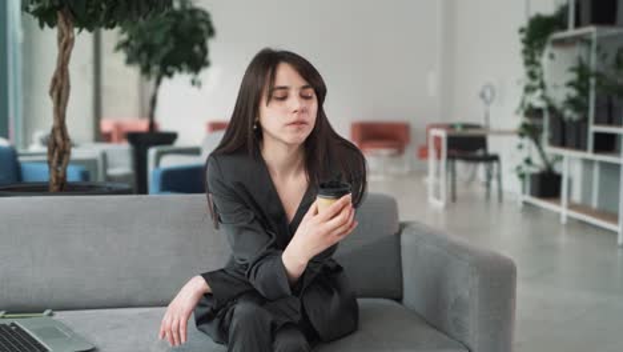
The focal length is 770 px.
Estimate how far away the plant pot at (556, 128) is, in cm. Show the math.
Endpoints: (557, 113), (556, 146)
True size ≈ 31.4 cm
Apparent size = √((557 − 556)² + (146 − 113)²) = 33 px
Depth = focal length × true size ÷ apparent size = 770 × 31.4 ÷ 33 = 732.7 cm
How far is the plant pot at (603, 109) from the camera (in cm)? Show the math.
Endpoints: (604, 94), (602, 124)
True size ≈ 25.1 cm
Apparent size = √((604 − 602)² + (124 − 94)²) = 30 px
Depth = focal length × true size ÷ apparent size = 770 × 25.1 ÷ 30 = 644.2 cm
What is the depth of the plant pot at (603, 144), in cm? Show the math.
Endpoints: (593, 143), (616, 143)
True size ≈ 20.5 cm
Apparent size = 616 − 593 = 23 px
Depth = focal length × true size ÷ apparent size = 770 × 20.5 ÷ 23 = 686.3 cm
